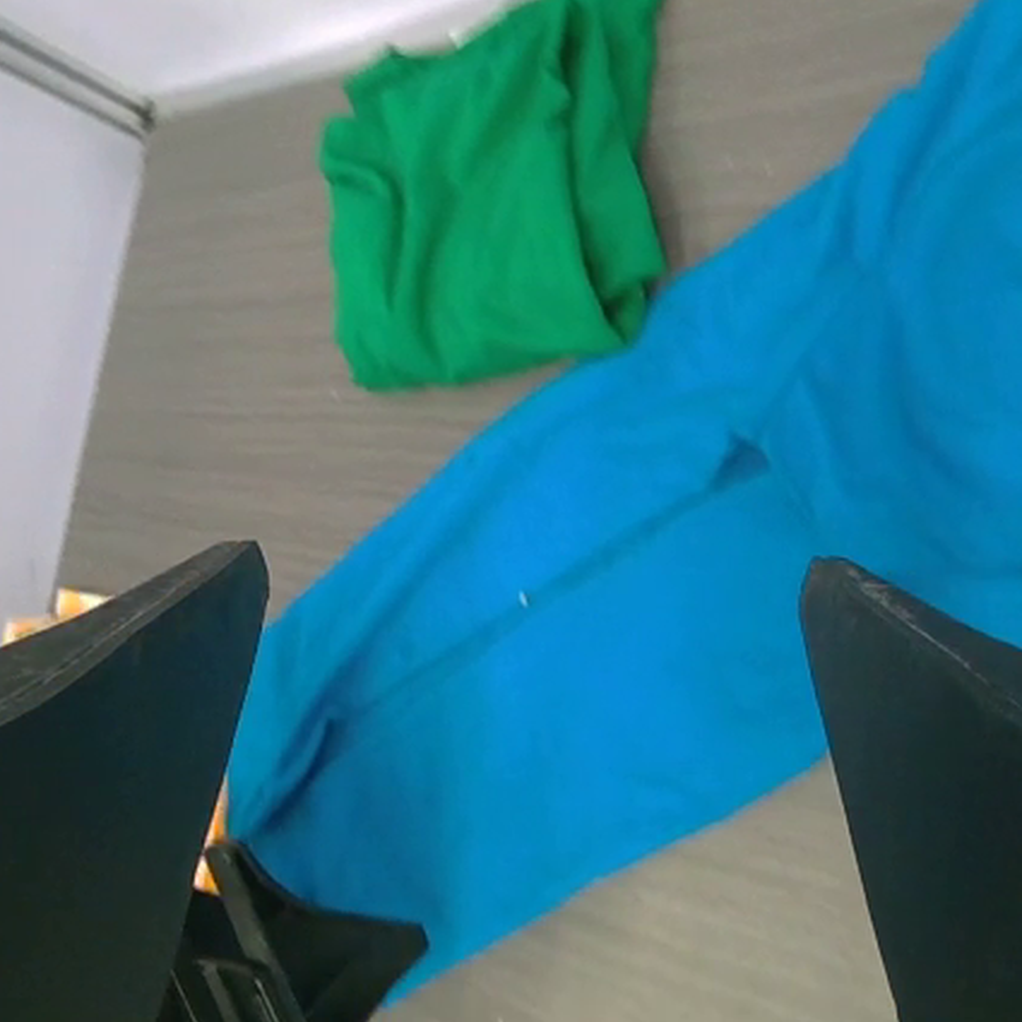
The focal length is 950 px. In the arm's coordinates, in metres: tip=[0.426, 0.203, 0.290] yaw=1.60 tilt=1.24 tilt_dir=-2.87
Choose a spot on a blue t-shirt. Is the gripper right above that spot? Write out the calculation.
Blue t-shirt: at (999, 369)
Going straight down, the gripper lands at: (926, 668)
Error right in the picture ≈ 0.040 m
Error up in the picture ≈ 0.112 m
Picture right, in the arm's axes = (cos(yaw), sin(yaw)) = (cos(1.60), sin(1.60)) = (-0.029, 1.000)
Picture up, in the arm's axes = (-sin(yaw), cos(yaw)) = (-1.000, -0.029)
Move = error right × picture right + error up × picture up = 0.040 × (-0.029, 1.000) + 0.112 × (-1.000, -0.029) = (-0.113, 0.037) m
Goal = tip + move = (0.426, 0.203) + (-0.113, 0.037) = (0.313, 0.240) m
Distance to move = √((-0.113)² + 0.037²) = 0.119 m
Lined up (within 0.02 m)? 0.119 ≥ 0.02, so no
